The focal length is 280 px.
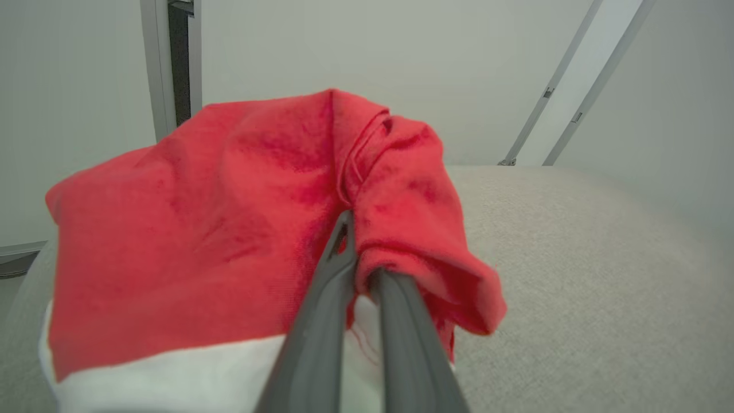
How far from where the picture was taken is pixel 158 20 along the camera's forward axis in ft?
1.27

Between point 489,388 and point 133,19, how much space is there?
573 mm

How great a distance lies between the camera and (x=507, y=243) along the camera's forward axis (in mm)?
284

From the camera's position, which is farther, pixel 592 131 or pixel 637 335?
pixel 592 131

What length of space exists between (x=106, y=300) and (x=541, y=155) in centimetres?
115.7

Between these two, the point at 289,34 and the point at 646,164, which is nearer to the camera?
the point at 289,34

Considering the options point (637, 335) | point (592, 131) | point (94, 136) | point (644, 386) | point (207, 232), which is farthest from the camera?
point (592, 131)

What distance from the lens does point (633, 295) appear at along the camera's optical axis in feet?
0.86

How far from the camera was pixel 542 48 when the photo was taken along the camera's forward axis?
2.710ft

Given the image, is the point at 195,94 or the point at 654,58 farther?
the point at 654,58

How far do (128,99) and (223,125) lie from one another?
0.43m

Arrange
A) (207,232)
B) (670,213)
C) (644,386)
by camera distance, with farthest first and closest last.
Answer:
(670,213)
(644,386)
(207,232)

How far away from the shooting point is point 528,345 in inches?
7.36

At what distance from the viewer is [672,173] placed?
66.7 cm

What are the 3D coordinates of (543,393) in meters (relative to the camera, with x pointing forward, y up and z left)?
(0.161, -0.112, -0.107)

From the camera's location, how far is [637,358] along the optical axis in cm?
19.8

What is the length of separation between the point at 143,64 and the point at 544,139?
3.622 ft

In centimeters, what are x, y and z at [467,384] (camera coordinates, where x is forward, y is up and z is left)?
(15.9, -10.3, -5.9)

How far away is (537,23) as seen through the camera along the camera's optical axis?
754 millimetres

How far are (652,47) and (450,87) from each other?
1.691 ft

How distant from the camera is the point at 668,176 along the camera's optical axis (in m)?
0.67

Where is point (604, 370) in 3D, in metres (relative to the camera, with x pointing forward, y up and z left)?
(0.183, -0.113, -0.165)

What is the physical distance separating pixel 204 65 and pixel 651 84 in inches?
40.31
